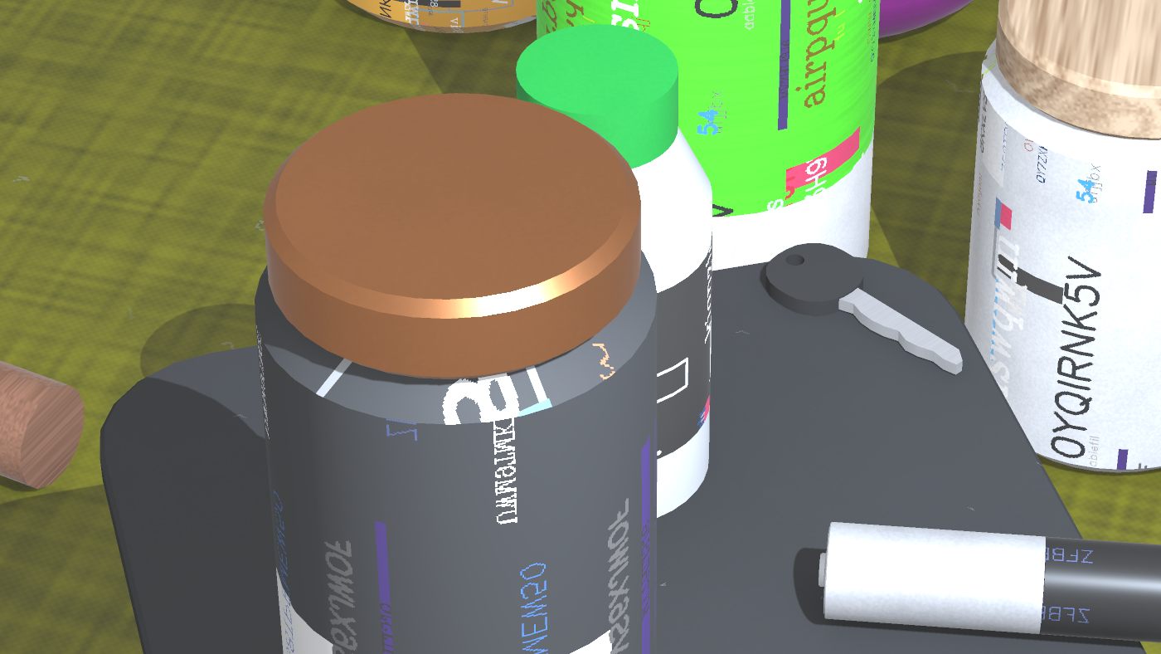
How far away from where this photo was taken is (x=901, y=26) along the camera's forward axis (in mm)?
1034

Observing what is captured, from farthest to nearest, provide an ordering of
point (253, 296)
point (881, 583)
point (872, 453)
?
1. point (253, 296)
2. point (872, 453)
3. point (881, 583)

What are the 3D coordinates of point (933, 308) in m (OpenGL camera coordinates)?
(0.074, 0.004, -0.768)

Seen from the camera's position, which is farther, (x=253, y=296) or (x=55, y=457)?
(x=253, y=296)

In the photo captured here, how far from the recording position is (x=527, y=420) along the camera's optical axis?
21.53 inches

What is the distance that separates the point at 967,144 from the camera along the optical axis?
1017 mm

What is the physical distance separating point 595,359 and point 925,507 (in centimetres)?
18.0

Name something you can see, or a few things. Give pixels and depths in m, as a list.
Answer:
- key [842, 289]: 0.768 m
- jar [459, 385]: 0.545 m

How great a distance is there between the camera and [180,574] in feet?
2.312

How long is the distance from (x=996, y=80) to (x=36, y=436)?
24.8 centimetres

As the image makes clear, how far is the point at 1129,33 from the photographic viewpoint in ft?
2.790

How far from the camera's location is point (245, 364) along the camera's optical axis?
0.756 m

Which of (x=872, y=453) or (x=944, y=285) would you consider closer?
(x=872, y=453)

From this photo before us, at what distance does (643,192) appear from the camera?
0.673 metres

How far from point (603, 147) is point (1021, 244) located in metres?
0.321

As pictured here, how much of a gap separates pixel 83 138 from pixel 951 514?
1.265 ft

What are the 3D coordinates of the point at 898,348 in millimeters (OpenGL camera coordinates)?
(66, -5, -757)

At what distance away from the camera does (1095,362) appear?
0.878 m
